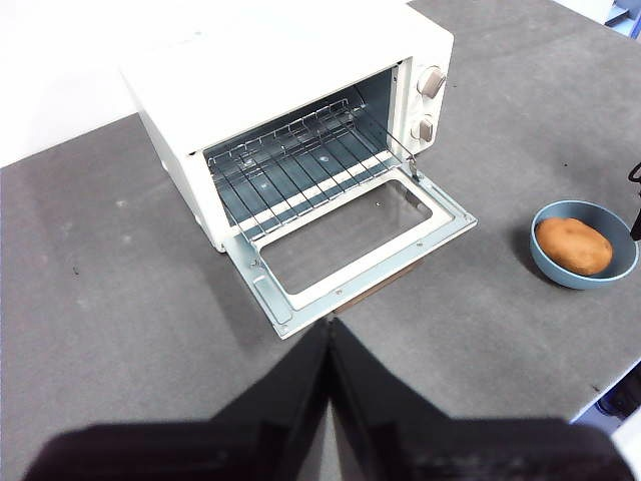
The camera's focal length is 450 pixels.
1. Scanning this image right to left, as in Arabic, would you reach the potato seen at [571, 243] after or before the centre?
before
2. If the photo were rotated 180 degrees, which side would the potato seen at [571, 243] end up on, left or right?
left
